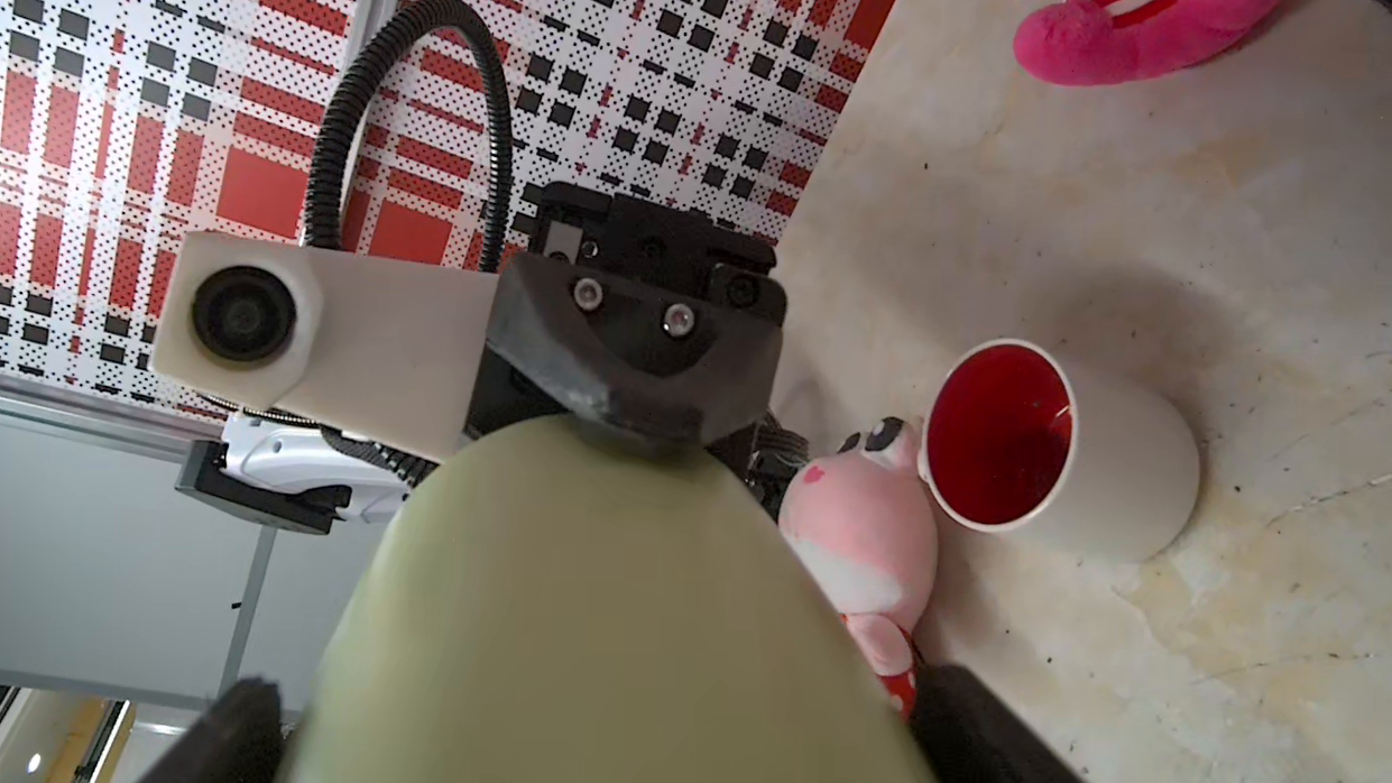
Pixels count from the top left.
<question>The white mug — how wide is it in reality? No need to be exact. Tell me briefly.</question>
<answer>roughly 71 mm</answer>
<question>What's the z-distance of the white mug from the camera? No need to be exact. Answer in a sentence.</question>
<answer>It's about 311 mm away.</answer>
